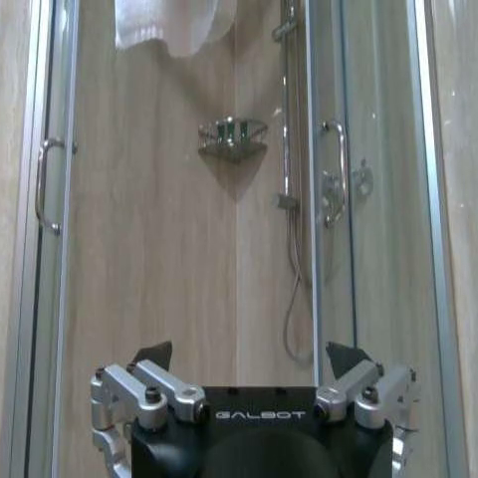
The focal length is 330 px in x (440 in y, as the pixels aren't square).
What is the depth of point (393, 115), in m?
0.98
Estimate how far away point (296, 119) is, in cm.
128.5
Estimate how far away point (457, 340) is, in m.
0.81
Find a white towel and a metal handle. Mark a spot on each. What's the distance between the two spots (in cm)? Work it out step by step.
White towel: pixel (186, 24), depth: about 58.5 cm
Metal handle: pixel (49, 143), depth: about 70.3 cm
Gap in the image plane: about 34.2 cm
Depth gap = 70.3 - 58.5 = 11.8 cm
Total distance = sqrt(gap in the image plane^2 + depth gap^2) = sqrt(34.2^2 + 11.8^2) = 36.2 cm
